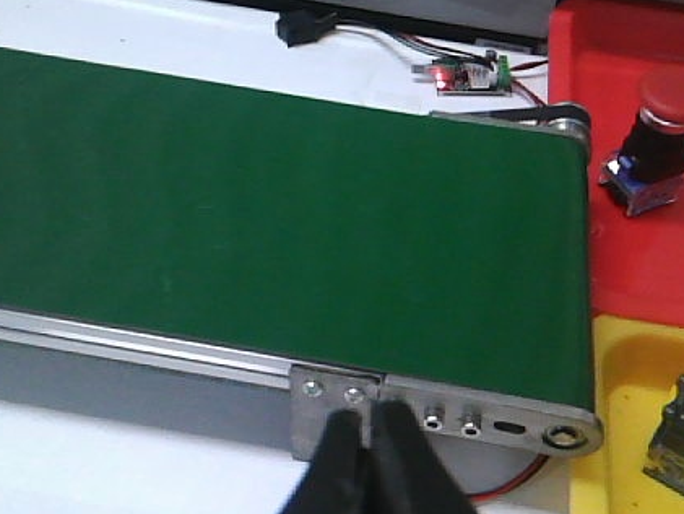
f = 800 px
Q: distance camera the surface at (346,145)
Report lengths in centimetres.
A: 36.6
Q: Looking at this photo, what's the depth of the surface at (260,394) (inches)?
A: 14.0
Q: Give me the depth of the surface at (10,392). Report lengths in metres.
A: 0.355
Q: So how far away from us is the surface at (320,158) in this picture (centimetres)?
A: 36.0
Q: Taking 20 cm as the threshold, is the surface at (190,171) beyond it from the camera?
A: yep
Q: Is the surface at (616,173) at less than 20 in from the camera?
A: yep
